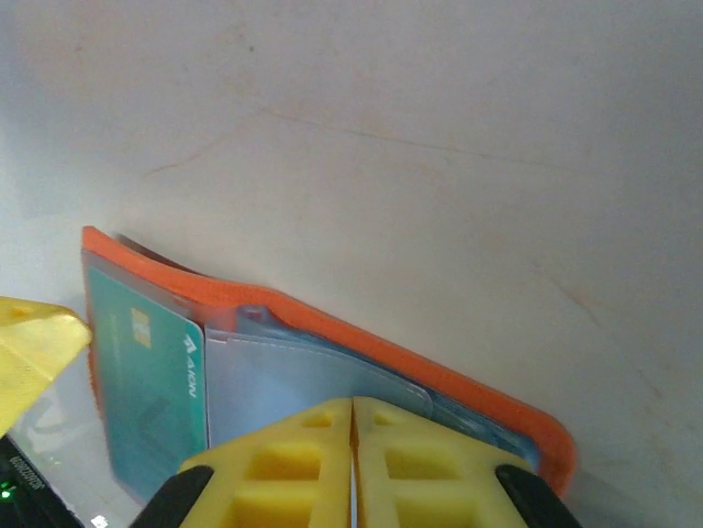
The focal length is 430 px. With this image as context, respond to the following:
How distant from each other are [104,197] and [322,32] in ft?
0.335

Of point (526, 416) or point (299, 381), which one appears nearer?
point (526, 416)

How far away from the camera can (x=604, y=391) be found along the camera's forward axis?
6.7 centimetres

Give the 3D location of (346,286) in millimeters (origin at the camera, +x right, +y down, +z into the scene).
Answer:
(-1, 5, 93)

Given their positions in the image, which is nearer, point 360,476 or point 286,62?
point 360,476

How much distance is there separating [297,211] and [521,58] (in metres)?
0.052

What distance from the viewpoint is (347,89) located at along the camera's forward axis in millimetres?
80

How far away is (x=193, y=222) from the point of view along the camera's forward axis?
0.118 metres

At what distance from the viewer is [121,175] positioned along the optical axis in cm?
13.4

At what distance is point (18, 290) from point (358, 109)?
0.233 meters

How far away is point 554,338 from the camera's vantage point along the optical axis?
0.070m

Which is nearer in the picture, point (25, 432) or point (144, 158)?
point (144, 158)

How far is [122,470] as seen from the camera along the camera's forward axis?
0.528 ft

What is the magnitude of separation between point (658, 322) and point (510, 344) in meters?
0.022

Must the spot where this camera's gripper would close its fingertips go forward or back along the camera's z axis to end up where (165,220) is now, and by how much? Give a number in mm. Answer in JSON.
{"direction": "forward", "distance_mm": 32}

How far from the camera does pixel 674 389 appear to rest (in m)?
0.062

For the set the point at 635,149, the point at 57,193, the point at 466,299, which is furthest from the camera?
the point at 57,193

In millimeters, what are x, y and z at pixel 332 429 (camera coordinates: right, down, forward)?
(-3, 29, 75)

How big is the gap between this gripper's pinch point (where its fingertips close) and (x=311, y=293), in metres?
0.029

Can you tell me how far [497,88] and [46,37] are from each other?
147 millimetres

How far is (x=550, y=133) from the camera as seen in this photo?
0.204 ft

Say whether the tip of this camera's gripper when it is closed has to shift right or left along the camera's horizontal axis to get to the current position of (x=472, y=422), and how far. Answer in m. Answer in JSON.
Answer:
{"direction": "right", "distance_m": 0.022}

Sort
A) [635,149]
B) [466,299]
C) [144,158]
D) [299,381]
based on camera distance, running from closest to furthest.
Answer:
[635,149] → [466,299] → [299,381] → [144,158]

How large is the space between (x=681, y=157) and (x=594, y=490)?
0.181 ft

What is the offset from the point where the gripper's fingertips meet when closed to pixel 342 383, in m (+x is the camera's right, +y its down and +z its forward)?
(-0.003, -0.007, 0.001)

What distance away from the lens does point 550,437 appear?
7.4 cm

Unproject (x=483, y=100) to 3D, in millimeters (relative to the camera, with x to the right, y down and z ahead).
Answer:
(21, -25, 66)
